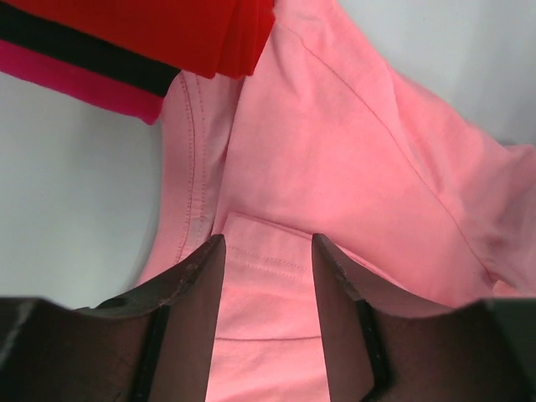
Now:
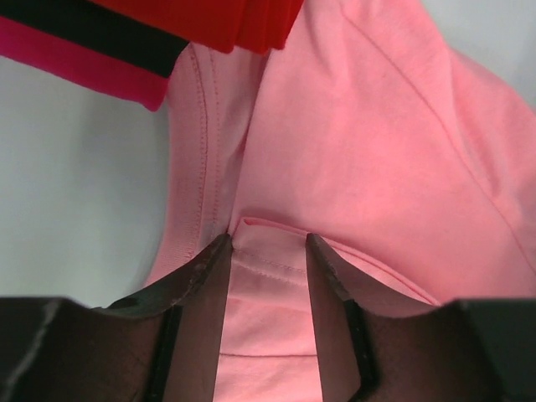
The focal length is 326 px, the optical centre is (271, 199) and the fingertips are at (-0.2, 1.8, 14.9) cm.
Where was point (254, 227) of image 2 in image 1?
[238, 224]
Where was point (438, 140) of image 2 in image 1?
[388, 146]
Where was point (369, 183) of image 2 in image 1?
[333, 184]
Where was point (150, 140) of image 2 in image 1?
[145, 150]
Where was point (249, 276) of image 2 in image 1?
[234, 267]
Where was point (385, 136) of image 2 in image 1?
[344, 144]
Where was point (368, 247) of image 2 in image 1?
[337, 241]
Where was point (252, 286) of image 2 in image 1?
[236, 276]
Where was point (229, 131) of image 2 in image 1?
[212, 141]
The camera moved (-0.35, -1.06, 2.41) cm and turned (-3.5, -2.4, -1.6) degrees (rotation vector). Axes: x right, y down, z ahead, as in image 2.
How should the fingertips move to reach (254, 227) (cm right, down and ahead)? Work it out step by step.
Match in image 1: (238, 224)
Lens distortion: small
Without the rotation = (238, 224) rotated by (3.5, 2.4, 1.6) degrees = (251, 203)
Parallax in y = 203 − 227 = -24 px
Pixels from centre = 203 − 199 = 4 px
Depth = (focal length × move down − pixels from centre × move ahead) / parallax = (326 × (-1.06) − 4 × 2.41) / (-24) = (-345.56 − 9.64) / (-24) = -355.2 / (-24) = 14.8 cm
Right of the camera = (x − centre x) × depth / focal length = (254 − 271) × 14.8 / 326 = -0.8 cm
Down from the camera = (y − centre y) × depth / focal length = (227 − 199) × 14.8 / 326 = 1.3 cm
From the fingertips = (right, down, depth) − fingertips = (-0.8, 1.3, 14.8) − (-0.2, 1.8, 14.9) = (-0.6, -0.5, -0.1) cm
Would the fingertips close on that exact spot? yes
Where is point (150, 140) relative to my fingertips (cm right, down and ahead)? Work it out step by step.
Match in image 1: (145, 150)
Lens distortion: small
Without the rotation = (145, 150) rotated by (3.5, 2.4, 1.6) degrees = (161, 127)
Parallax in y = 127 − 140 = -13 px
Pixels from centre = 127 − 199 = -72 px
Depth = (focal length × move down − pixels from centre × move ahead) / parallax = (326 × (-1.06) − (-72) × 2.41) / (-13) = (-345.56 − (-173.52)) / (-13) = -172.04 / (-13) = 13.2 cm
Right of the camera = (x − centre x) × depth / focal length = (150 − 271) × 13.2 / 326 = -4.9 cm
Down from the camera = (y − centre y) × depth / focal length = (140 − 199) × 13.2 / 326 = -2.4 cm
From the fingertips = (right, down, depth) − fingertips = (-4.9, -2.4, 13.2) − (-0.2, 1.8, 14.9) = (-4.7, -4.2, -1.7) cm
Would the fingertips close on that exact spot? no
